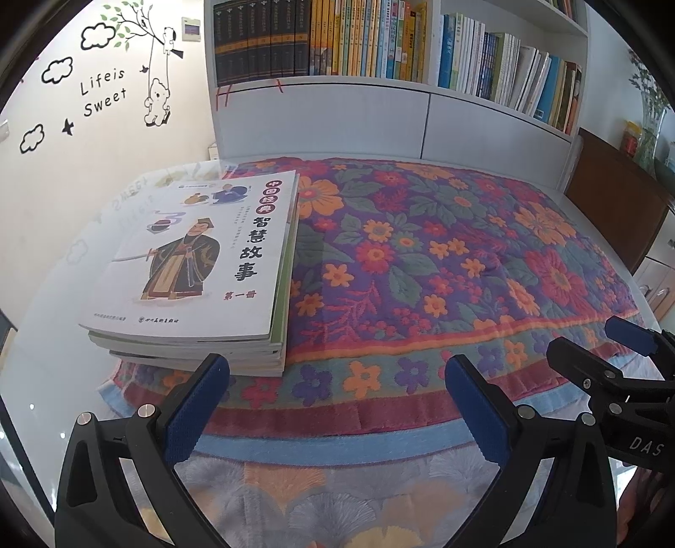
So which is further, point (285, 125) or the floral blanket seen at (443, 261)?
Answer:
point (285, 125)
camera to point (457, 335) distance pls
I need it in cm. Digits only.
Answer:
20.8
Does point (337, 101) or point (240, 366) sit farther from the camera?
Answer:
point (337, 101)
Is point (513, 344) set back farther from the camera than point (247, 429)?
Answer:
yes
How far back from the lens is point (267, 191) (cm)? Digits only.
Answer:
25.3
